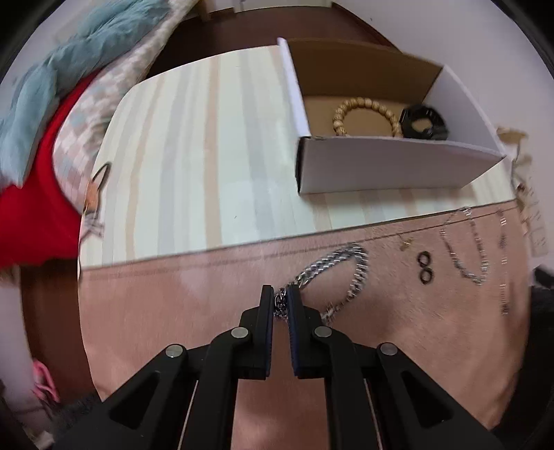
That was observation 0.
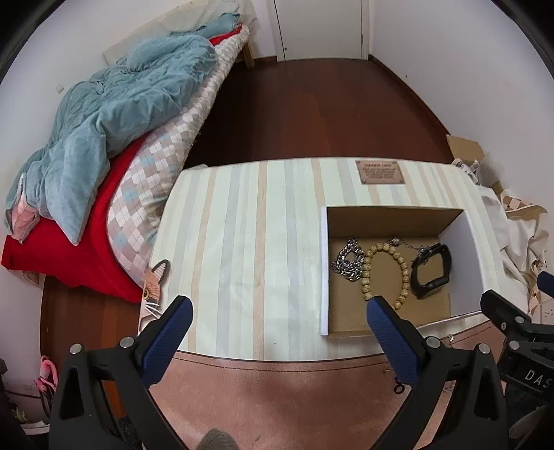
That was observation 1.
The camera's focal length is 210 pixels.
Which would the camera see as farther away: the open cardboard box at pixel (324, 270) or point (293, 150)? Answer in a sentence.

That's point (293, 150).

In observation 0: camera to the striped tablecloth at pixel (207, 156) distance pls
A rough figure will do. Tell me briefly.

Depth: 18 centimeters.

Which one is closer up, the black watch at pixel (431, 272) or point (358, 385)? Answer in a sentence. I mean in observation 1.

Point (358, 385) is in front.

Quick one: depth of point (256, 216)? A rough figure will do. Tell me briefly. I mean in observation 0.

Looks like 16 centimeters.

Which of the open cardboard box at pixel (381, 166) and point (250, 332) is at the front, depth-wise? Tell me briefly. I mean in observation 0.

Looks like point (250, 332).

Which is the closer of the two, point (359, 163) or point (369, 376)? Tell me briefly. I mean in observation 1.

Closer: point (369, 376)

